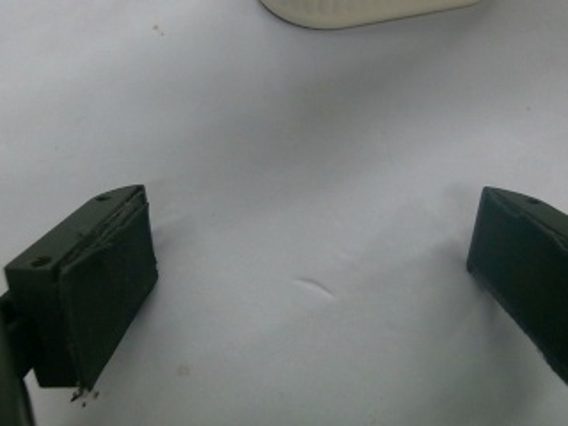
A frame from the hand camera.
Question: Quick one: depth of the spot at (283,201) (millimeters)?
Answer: I'd say 110 millimeters.

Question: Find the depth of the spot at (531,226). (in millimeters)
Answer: Maybe 71 millimeters.

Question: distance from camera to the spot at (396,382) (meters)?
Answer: I'd estimate 0.092 meters.

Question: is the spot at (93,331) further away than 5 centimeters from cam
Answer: Yes

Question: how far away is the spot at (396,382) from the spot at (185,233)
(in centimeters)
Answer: Somewhere around 6.6 centimeters.

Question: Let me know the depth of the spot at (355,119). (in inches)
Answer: Estimated at 4.8 inches.

